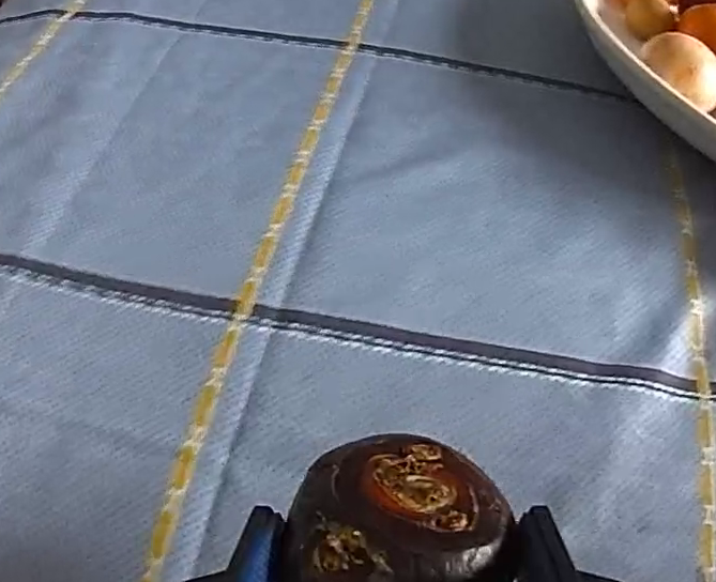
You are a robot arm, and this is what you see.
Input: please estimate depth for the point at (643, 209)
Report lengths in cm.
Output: Roughly 25.3 centimeters.
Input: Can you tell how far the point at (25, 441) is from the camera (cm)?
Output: Roughly 17.7 centimeters.
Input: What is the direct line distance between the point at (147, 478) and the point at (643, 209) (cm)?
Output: Roughly 21.3 centimeters.
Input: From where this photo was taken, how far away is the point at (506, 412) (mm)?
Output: Roughly 193 millimeters.
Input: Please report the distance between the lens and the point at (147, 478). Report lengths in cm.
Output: Roughly 17.5 centimeters.
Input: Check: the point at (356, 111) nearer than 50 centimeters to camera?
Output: Yes.
